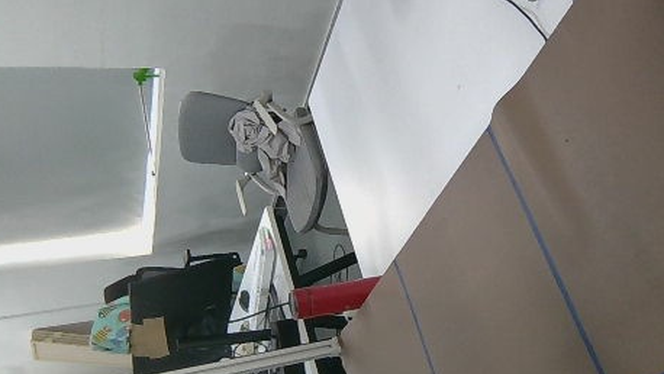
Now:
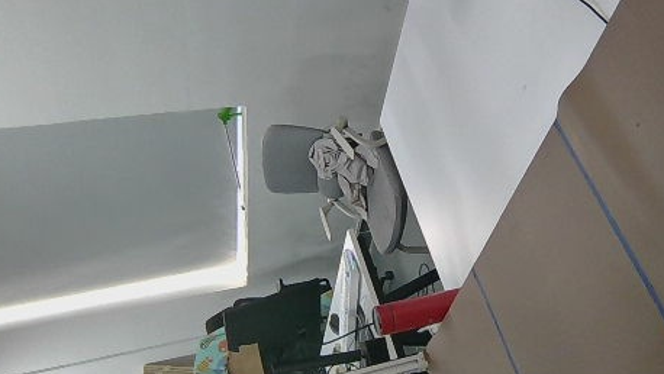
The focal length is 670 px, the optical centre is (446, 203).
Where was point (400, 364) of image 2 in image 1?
[313, 348]
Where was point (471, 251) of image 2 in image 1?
[394, 242]
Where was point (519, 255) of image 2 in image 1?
[442, 252]
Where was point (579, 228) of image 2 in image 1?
[502, 232]
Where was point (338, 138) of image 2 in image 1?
[261, 112]
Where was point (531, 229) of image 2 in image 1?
[456, 228]
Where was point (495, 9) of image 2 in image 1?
[436, 7]
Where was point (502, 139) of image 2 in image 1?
[433, 135]
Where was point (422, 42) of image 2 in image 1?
[359, 29]
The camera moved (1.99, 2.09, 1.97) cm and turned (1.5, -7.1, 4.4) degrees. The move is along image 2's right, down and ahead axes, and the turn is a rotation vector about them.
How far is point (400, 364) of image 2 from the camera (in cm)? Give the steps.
In image 1: (313, 348)
Lens distortion: small
With the camera's turn undone = (313, 348) rotated by (-1.5, 7.1, -4.4) degrees = (409, 371)
Parallax in x = 409 - 400 = 9 px, too small to triangulate
Depth ≈ 148.0 cm
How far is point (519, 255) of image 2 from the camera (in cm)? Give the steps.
In image 1: (442, 252)
Lens distortion: small
With the camera's turn undone = (442, 252) rotated by (-1.5, 7.1, -4.4) degrees = (530, 267)
Parallax in y = 267 - 255 = 12 px
Pixels from centre = 267 - 203 = 64 px
Depth = (focal length × move down - pixels from centre × move ahead) / parallax = (670 × 2.09 - 64 × 1.97) / 12 = (1400.3 - 126.08) / 12 = 1274.22 / 12 = 106.2 cm
